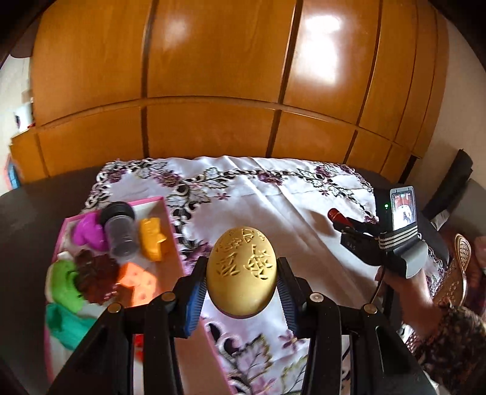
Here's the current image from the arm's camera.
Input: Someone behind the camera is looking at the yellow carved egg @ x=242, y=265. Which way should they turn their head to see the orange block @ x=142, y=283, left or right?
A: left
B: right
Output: A
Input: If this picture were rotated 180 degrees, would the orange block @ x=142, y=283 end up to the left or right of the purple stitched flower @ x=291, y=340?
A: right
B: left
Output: A
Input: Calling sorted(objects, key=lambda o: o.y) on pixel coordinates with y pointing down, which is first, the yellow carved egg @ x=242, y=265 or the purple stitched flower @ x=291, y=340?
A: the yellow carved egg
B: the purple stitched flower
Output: A
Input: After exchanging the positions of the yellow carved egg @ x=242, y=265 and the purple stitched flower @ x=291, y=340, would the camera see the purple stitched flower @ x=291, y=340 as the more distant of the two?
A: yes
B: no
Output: B
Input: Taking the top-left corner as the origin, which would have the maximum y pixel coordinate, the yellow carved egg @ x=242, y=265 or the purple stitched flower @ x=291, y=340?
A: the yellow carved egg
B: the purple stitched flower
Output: B
